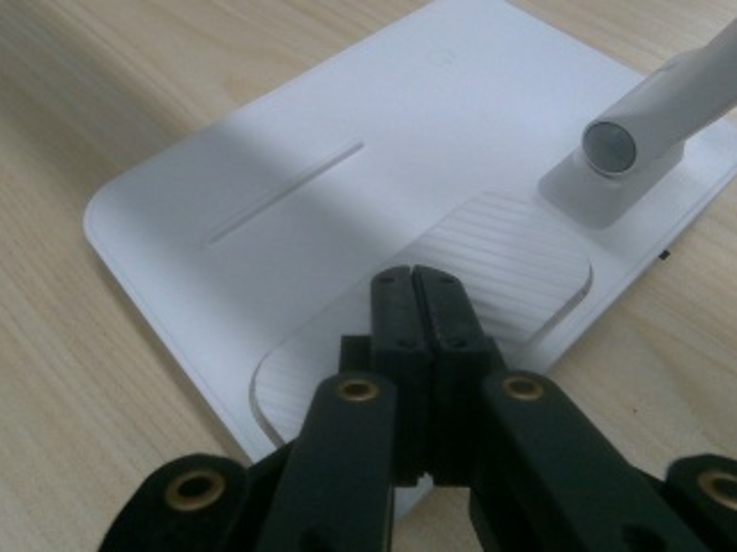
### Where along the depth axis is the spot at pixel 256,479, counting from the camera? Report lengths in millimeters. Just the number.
61

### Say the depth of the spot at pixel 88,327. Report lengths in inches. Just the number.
5.4

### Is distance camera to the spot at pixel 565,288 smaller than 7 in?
yes

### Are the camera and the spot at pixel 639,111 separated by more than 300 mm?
no

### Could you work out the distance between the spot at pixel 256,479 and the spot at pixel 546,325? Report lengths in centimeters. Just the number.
8.0

